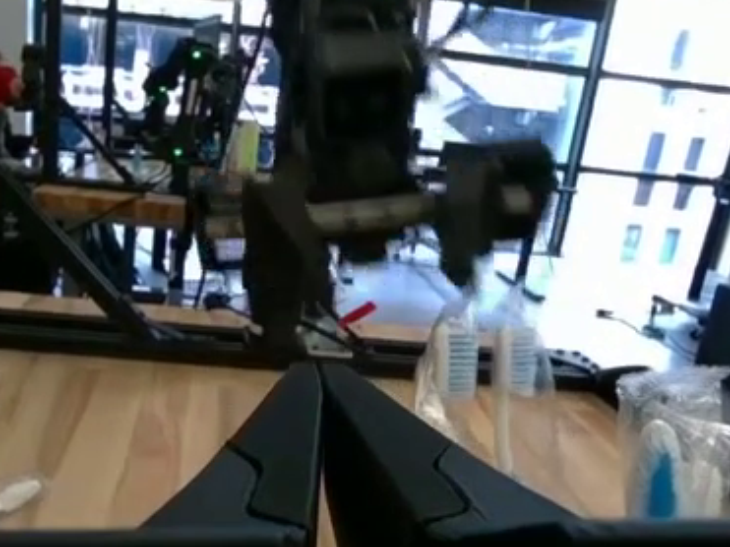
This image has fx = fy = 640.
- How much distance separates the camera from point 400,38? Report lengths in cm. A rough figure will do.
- 32 cm
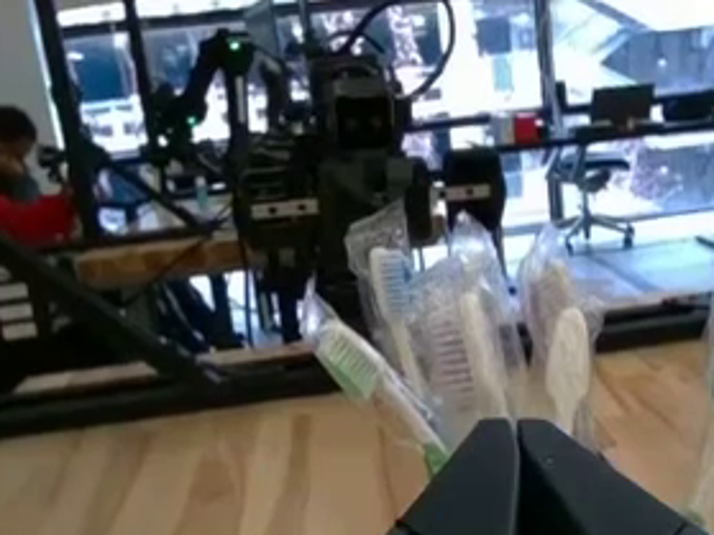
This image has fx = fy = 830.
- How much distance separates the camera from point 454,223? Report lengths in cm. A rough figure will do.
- 60 cm
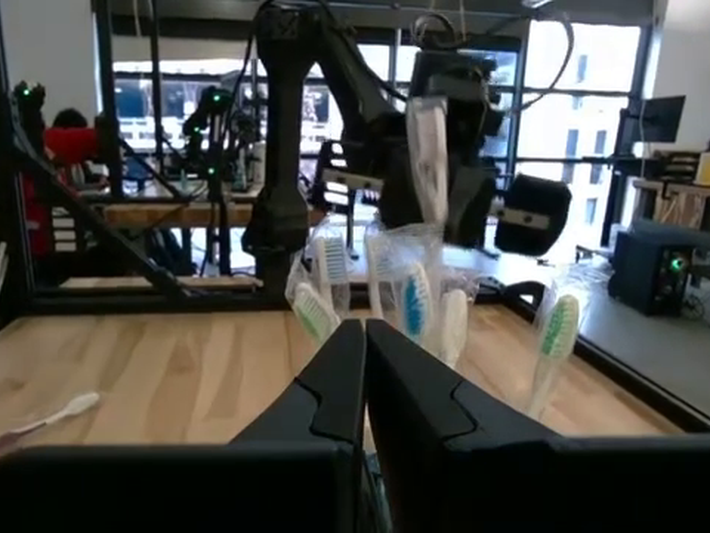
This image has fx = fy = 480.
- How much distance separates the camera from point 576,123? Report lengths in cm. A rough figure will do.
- 488 cm
